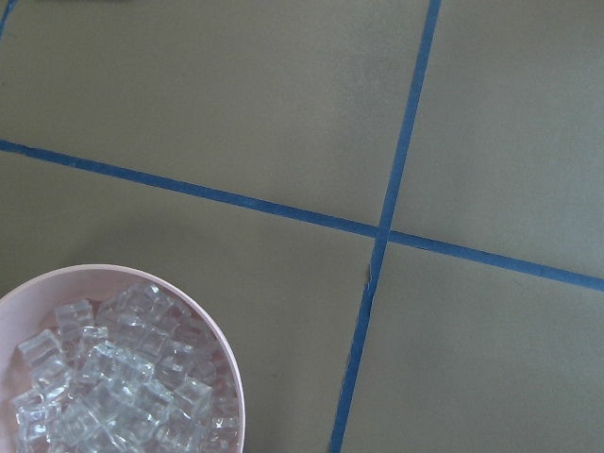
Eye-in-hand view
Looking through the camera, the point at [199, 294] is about 383 millimeters away.
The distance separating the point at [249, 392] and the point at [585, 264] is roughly 307 millimeters.
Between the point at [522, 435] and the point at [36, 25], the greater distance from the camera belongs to the point at [36, 25].
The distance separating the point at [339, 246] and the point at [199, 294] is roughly 130 millimeters.
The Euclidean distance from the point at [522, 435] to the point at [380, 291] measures 163 millimeters.
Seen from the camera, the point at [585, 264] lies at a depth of 372 millimeters.
